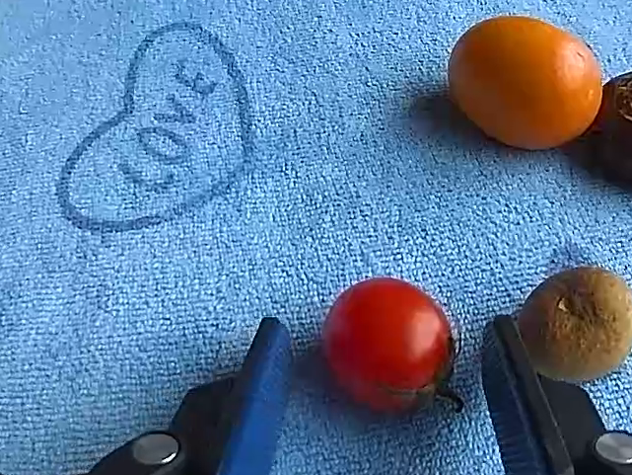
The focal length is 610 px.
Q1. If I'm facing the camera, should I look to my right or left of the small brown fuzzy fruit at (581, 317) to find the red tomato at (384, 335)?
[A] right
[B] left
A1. A

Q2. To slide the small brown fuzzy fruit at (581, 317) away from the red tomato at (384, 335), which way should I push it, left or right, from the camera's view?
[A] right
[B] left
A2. A

